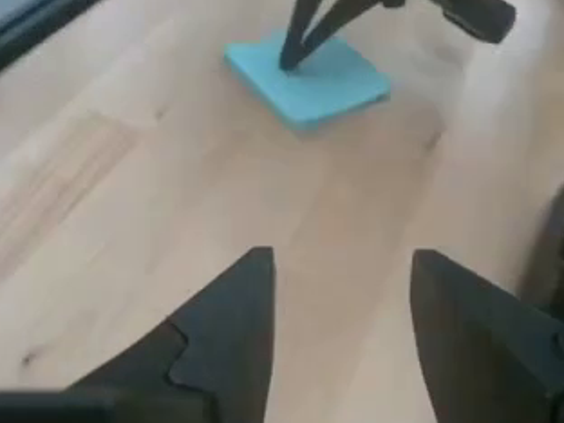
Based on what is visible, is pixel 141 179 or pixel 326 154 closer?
pixel 141 179

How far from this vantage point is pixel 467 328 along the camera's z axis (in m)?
0.08

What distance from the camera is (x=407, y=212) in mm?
295

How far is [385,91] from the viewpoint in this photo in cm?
35.7

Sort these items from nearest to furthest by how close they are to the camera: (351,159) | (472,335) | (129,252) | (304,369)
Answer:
1. (472,335)
2. (304,369)
3. (129,252)
4. (351,159)

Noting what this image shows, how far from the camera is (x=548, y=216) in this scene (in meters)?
0.31

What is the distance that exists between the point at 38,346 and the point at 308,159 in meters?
0.16

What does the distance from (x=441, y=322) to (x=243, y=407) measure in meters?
0.03

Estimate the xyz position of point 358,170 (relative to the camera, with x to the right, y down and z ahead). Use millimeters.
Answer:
(41, -22, 309)

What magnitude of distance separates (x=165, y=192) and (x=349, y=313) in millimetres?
103

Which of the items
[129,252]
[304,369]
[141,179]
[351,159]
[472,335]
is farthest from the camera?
[351,159]

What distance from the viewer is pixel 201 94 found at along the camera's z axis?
32.9 cm

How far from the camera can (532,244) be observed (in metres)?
0.29

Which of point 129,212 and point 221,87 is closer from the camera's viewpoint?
point 129,212

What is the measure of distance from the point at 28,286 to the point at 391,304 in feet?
0.50

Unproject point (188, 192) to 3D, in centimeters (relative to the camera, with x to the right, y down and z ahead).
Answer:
(-4.4, -0.9, 28.0)

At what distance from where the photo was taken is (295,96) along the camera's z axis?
1.108 ft

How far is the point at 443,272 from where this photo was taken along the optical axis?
92 mm

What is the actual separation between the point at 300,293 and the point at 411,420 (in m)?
0.07

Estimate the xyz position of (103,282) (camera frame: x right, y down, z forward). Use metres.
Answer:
(-0.073, 0.029, 0.241)

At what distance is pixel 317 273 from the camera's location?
0.26 metres

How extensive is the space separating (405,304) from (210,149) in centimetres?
12.5

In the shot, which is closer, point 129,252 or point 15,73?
point 129,252
